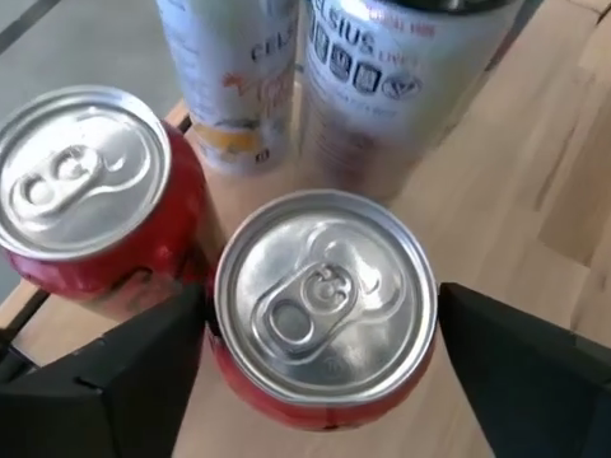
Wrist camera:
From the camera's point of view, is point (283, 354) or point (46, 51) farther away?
point (46, 51)
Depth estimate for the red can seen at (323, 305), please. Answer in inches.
~3.5 inches
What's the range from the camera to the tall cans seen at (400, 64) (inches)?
~4.2 inches
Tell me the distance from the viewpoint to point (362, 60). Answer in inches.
~4.3 inches
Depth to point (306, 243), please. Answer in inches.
~3.8 inches
